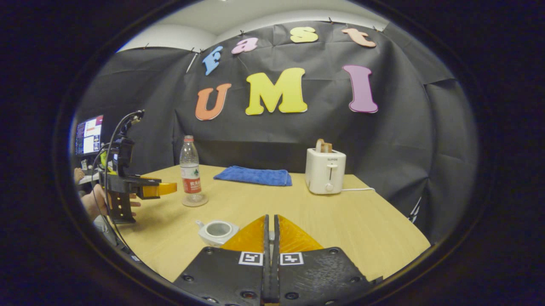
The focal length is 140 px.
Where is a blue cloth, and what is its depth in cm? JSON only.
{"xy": [275, 177], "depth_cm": 60.4}
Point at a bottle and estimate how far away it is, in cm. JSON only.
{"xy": [196, 199], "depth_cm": 35.8}
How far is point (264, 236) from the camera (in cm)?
9.5
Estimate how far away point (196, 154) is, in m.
0.356
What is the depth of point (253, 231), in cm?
10.4
